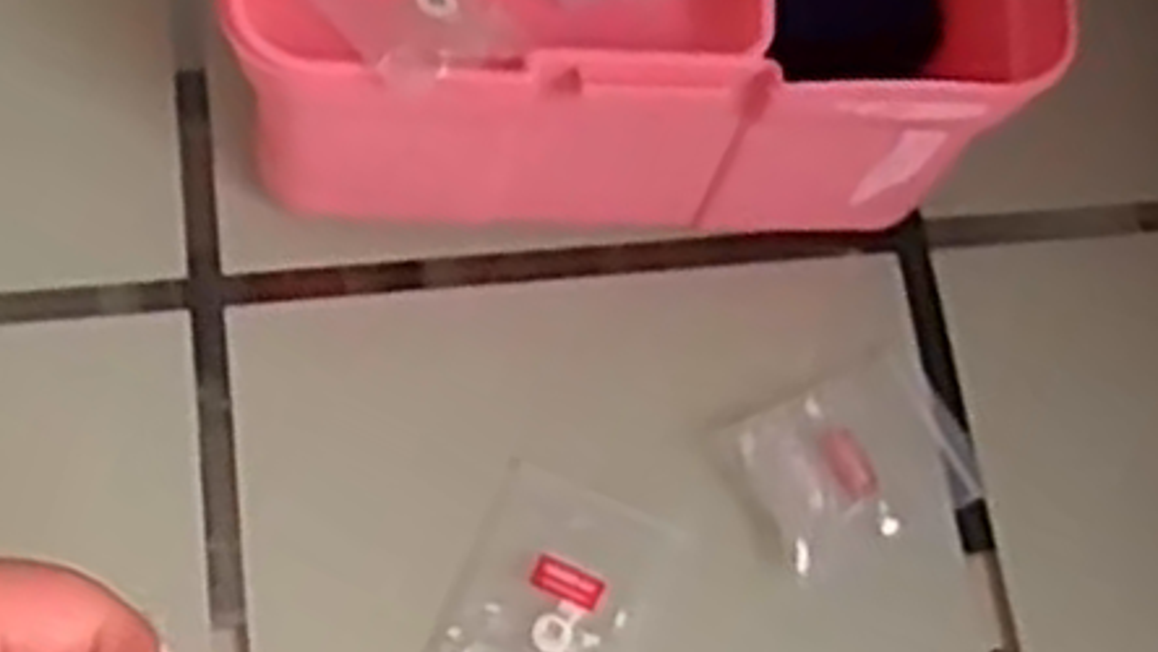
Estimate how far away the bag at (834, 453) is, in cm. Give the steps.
Endpoints: (758, 515), (951, 414)
Physical size: about 8.8 cm
Size in the image = sqrt((951 - 758)^2 + (515 - 414)^2) = 218 px
Focal length: about 1730 px
Distance = focal length * physical size / size in the image = 1730 * 8.8 / 218 = 69.8 cm
